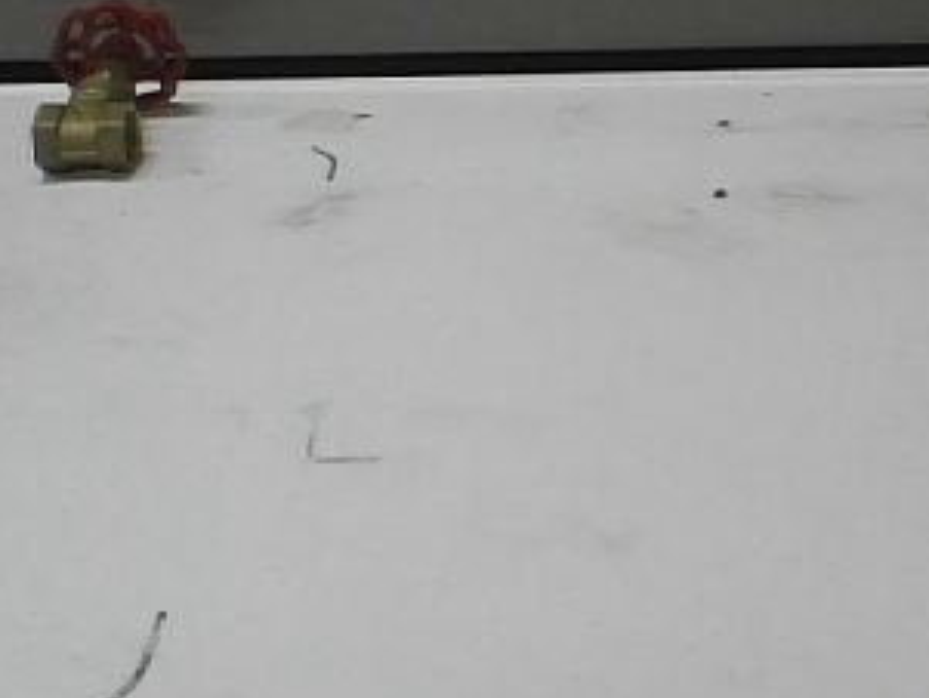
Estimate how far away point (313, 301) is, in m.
0.484
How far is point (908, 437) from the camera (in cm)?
40.9
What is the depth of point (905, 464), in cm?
39.8
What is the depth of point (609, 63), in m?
0.669
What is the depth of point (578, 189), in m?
0.555
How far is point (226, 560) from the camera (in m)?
0.366
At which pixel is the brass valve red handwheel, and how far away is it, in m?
(121, 63), 0.603 m
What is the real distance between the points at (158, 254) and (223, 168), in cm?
7.2
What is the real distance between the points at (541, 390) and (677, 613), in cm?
10.2
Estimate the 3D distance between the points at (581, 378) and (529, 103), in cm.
21.7
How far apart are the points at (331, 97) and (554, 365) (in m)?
0.237
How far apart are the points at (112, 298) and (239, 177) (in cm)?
9.2
